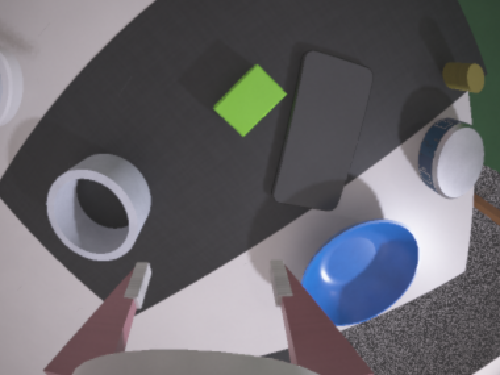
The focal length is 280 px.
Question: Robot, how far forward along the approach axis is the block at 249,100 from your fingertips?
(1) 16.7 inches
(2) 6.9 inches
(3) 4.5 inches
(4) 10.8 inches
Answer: 3

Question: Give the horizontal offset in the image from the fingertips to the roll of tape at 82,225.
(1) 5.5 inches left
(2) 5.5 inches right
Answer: 1

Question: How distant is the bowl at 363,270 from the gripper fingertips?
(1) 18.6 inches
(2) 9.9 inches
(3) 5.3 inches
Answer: 2

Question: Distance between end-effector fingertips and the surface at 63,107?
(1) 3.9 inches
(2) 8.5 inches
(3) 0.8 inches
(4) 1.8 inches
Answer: 2

